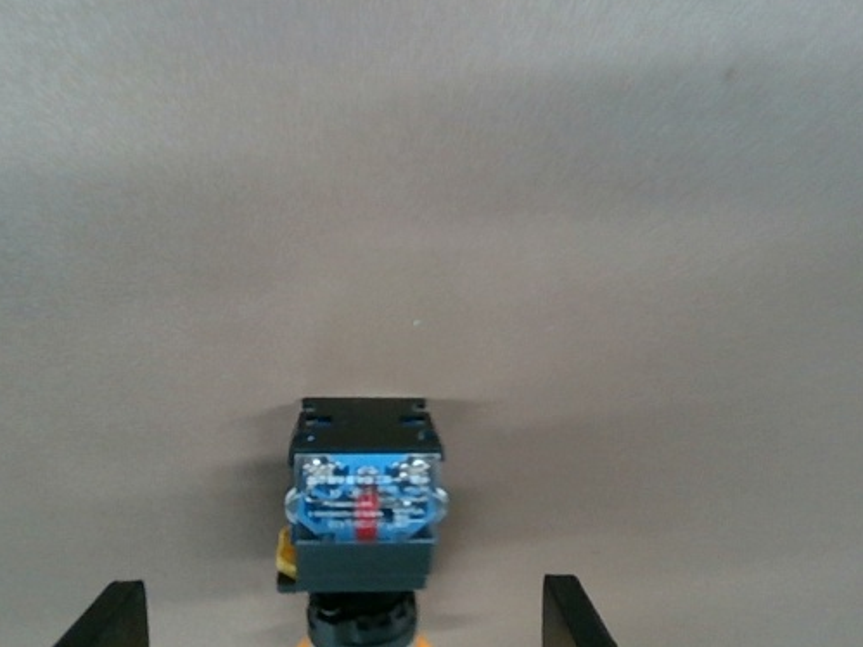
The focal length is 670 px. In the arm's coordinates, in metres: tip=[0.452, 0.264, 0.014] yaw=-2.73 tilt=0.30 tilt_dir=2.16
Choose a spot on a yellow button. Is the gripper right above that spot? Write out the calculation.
Yellow button: pixel (360, 514)
Going straight down, the gripper lands at: (349, 593)
Error right in the image ≈ 0.003 m
Error up in the image ≈ 0.028 m
Image right, in the arm's axes = (cos(yaw), sin(yaw)) = (cos(-2.73), sin(-2.73)) = (-0.916, -0.400)
Image up, in the arm's axes = (-sin(yaw), cos(yaw)) = (0.400, -0.916)
Move = error right * image right + error up * image up = 0.003 * (-0.916, -0.400) + 0.028 * (0.400, -0.916) = (0.008, -0.027) m
New position = tip + move = (0.452, 0.264) + (0.008, -0.027) = (0.460, 0.237) m
Distance to move = sqrt(0.008^2 + (-0.027)^2) = 0.028 m
Lined up (within 0.02 m)? 0.028 >= 0.02, so no
